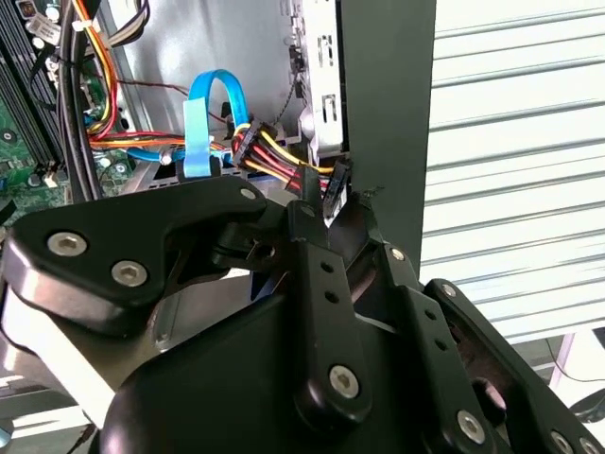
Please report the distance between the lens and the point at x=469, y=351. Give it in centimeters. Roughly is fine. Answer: 10 centimeters.
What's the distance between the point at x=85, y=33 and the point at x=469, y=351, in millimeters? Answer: 239 millimeters.
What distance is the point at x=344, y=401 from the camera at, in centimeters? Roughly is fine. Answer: 6 centimeters.
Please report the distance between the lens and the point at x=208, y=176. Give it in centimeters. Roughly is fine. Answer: 12 centimeters.
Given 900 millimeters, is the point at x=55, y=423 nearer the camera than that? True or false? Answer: True.
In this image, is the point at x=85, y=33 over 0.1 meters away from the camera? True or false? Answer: True.
